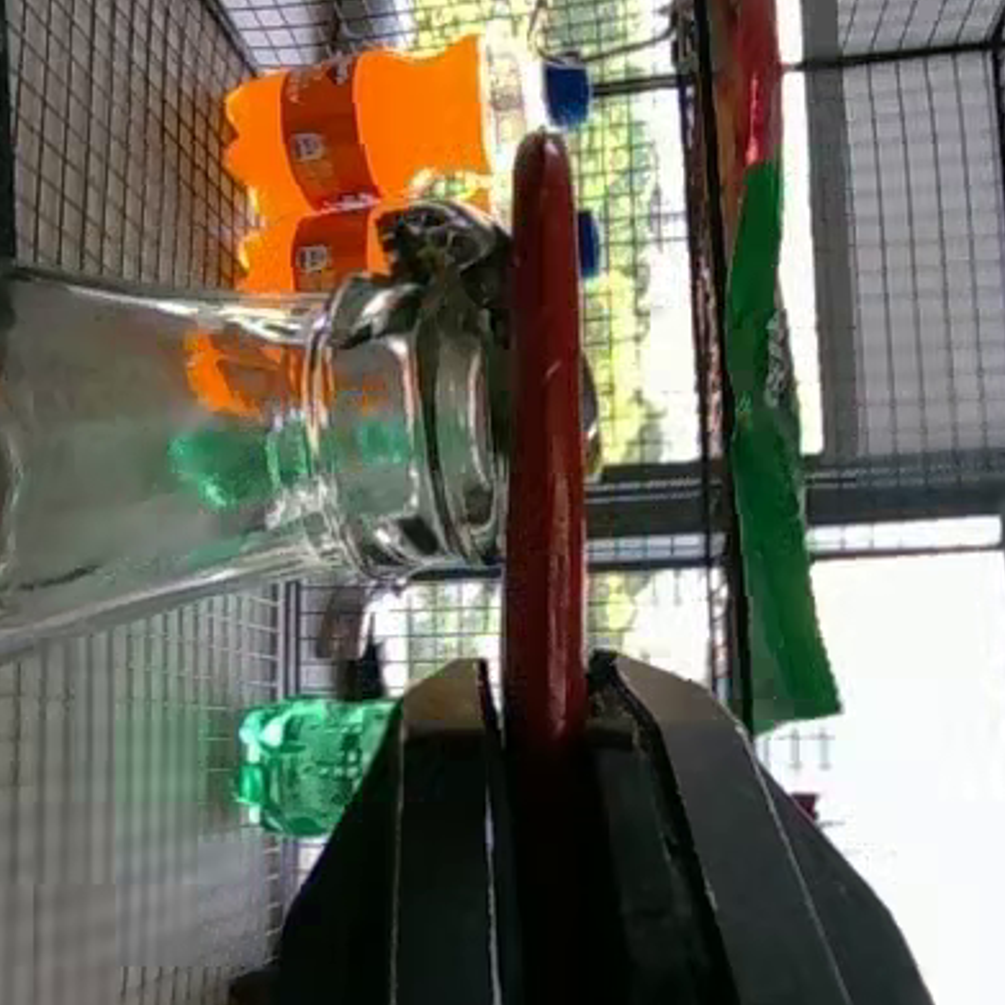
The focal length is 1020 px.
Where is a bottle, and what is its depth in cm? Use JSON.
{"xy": [345, 132], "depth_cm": 43.4}
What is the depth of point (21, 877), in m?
0.30
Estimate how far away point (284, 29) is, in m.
0.50
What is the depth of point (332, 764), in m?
0.42
